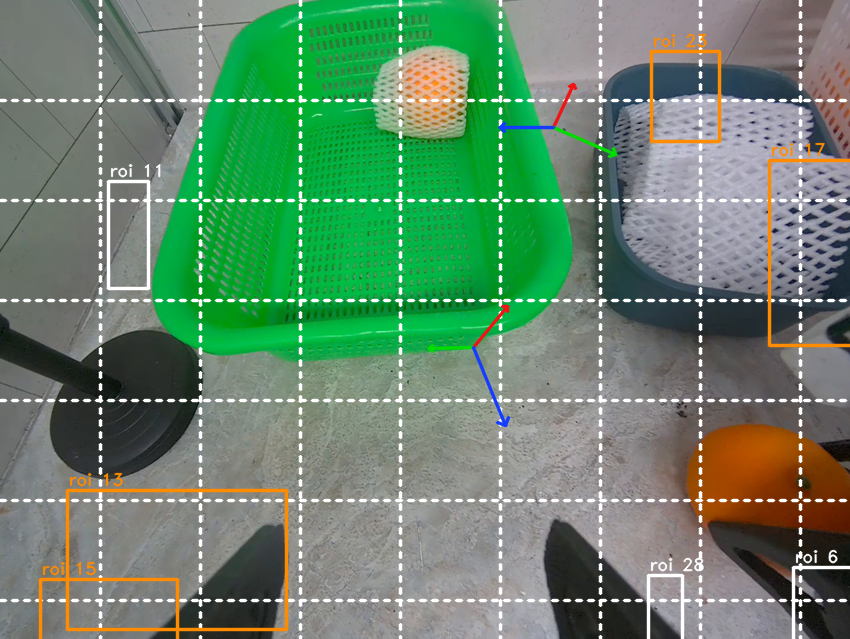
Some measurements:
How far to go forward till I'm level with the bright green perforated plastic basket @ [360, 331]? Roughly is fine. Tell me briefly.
12 cm along the approach axis.
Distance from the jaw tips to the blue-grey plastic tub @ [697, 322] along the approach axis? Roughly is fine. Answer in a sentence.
The blue-grey plastic tub @ [697, 322] is 18 cm ahead.
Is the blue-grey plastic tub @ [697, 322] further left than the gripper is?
nope
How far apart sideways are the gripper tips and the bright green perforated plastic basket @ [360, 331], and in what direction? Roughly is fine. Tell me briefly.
Approximately 3 cm left.
